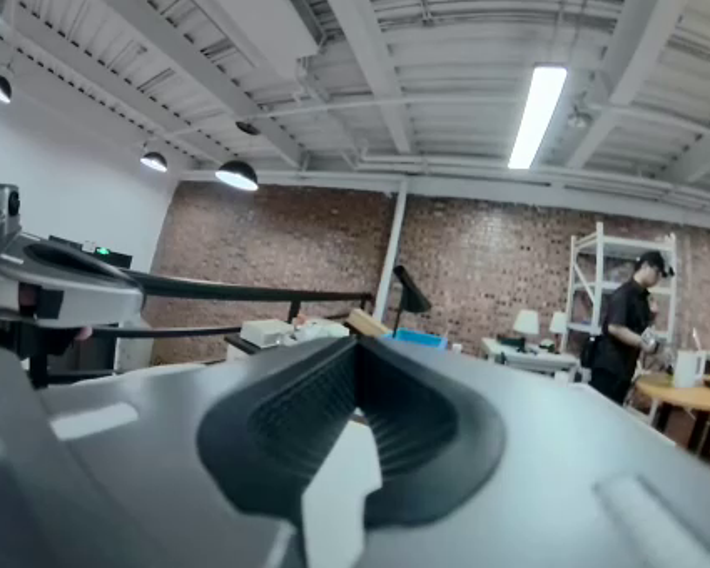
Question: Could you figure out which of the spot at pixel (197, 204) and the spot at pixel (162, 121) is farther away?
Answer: spot at pixel (197, 204)

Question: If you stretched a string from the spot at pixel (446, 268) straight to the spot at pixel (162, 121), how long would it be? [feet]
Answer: 15.9

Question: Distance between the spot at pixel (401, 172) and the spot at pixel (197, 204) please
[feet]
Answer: 14.4

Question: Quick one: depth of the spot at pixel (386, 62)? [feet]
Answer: 4.9

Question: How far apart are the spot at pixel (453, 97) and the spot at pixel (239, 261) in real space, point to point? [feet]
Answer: 12.8

